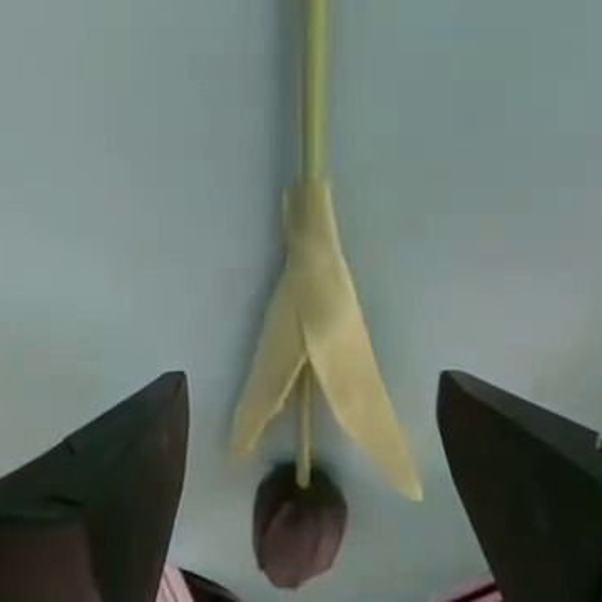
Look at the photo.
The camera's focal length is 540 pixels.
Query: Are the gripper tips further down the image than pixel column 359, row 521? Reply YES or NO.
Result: NO
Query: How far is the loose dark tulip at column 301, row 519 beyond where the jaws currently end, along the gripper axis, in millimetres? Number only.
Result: 71
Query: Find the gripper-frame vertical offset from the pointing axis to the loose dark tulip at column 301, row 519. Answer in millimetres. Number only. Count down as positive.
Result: 96
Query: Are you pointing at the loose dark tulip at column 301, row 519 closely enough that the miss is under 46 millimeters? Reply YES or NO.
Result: NO
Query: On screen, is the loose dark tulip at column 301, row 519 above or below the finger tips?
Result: below
